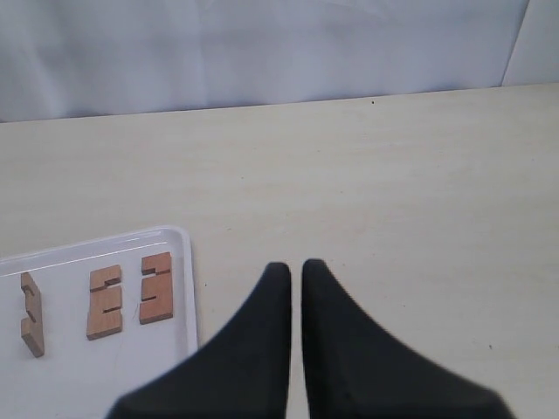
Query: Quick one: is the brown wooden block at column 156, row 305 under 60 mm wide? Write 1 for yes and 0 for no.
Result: 1
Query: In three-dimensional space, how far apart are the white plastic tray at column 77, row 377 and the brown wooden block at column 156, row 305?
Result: 74 mm
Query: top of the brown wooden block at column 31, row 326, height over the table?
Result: 27 mm
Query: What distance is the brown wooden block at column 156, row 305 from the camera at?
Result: 357 mm
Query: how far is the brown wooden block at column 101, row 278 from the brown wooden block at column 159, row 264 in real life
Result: 51 mm
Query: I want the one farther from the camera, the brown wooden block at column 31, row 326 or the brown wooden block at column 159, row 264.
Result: the brown wooden block at column 159, row 264
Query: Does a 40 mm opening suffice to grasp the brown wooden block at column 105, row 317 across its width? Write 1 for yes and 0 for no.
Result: 1
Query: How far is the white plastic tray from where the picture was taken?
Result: 312 mm
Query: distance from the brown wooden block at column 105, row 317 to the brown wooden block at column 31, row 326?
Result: 51 mm
